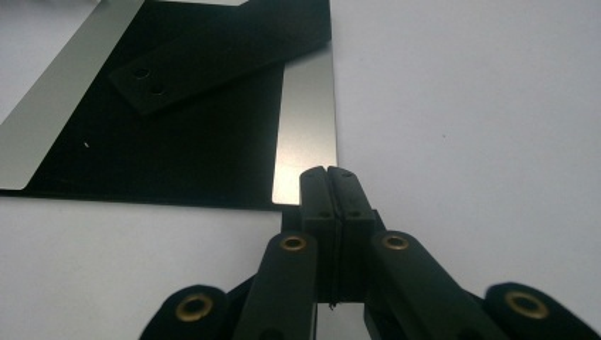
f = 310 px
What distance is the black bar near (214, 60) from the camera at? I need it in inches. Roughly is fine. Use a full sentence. The distance between the lens and the black bar near (214, 60) is 7 in.
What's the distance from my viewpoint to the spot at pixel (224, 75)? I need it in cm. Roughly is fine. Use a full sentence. The spot at pixel (224, 75) sits 17 cm from the camera.
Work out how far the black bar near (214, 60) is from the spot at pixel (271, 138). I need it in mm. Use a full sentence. The actual distance between the black bar near (214, 60) and the spot at pixel (271, 138) is close to 58 mm.
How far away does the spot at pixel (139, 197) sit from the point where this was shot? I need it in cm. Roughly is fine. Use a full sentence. The spot at pixel (139, 197) lies at roughly 13 cm from the camera.
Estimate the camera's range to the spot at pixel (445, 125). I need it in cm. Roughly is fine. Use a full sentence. The spot at pixel (445, 125) lies at roughly 17 cm from the camera.
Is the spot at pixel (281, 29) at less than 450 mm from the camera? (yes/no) Yes
